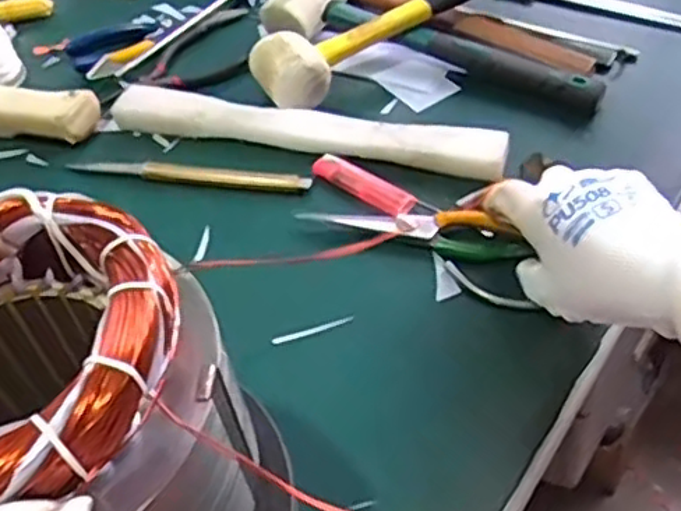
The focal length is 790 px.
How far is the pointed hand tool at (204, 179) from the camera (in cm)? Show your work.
Edges: (66, 165), (310, 187)
Actual size parallel to the image plane ≈ 17.4 cm
Apparent size = √((310 - 66)² + (187 - 165)²) = 245 px
Distance from the camera = focal length · actual size / apparent size = 790 · 17.4 / 245 = 56.1 cm
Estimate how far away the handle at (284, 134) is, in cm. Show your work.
Edges: (112, 109), (506, 159)
Actual size parallel to the image plane ≈ 29.0 cm
Apparent size = √((506 - 112)² + (159 - 109)²) = 397 px
Distance from the camera = focal length · actual size / apparent size = 790 · 29.0 / 397 = 57.7 cm
